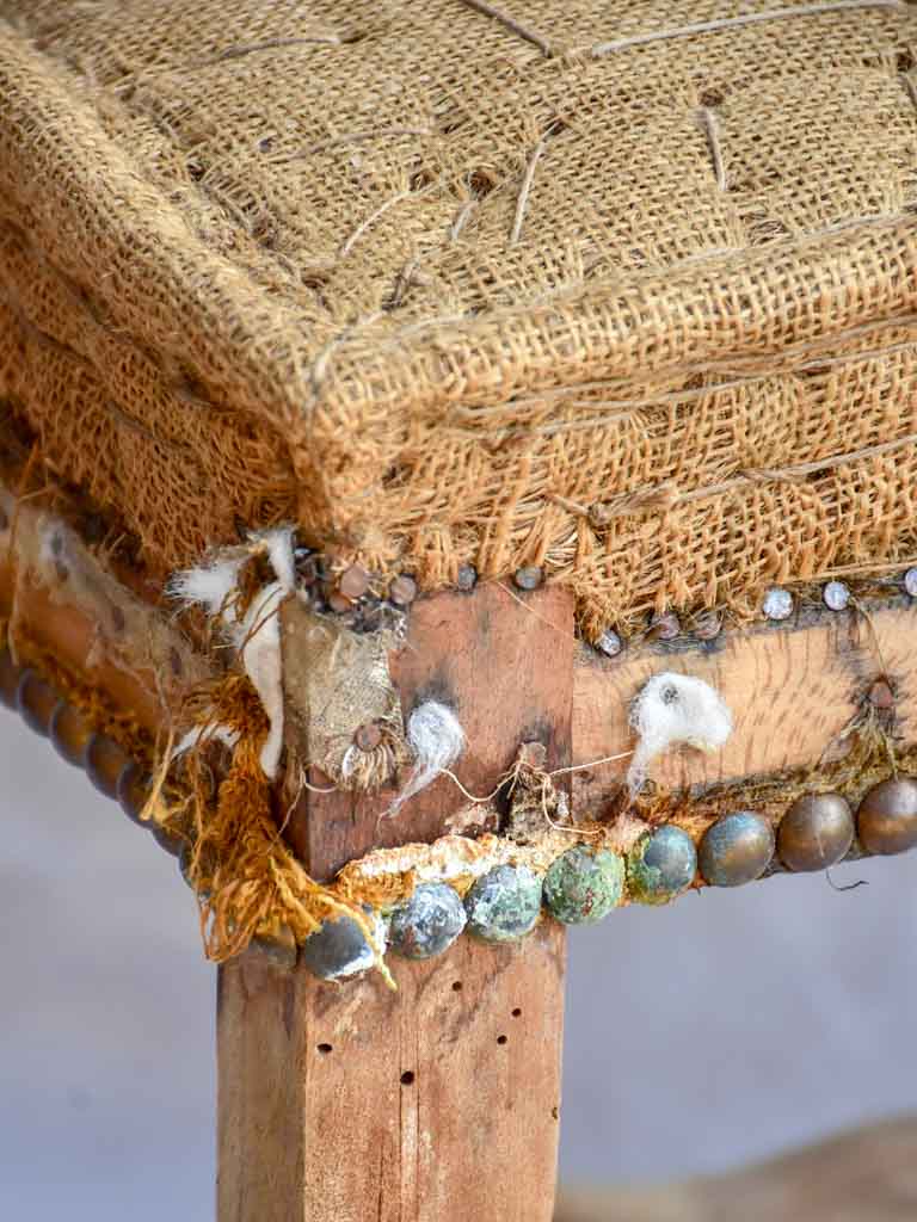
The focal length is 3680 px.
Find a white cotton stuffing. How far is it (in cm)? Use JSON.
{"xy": [252, 624], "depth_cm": 53.4}
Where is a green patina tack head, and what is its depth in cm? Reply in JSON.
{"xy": [504, 903], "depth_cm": 54.9}
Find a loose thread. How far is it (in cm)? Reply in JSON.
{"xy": [518, 769], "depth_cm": 54.7}
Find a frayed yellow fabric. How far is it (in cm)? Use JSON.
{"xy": [251, 841], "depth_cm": 54.3}
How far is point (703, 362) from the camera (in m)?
0.53
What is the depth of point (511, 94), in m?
0.56
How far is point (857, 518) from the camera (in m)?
0.56
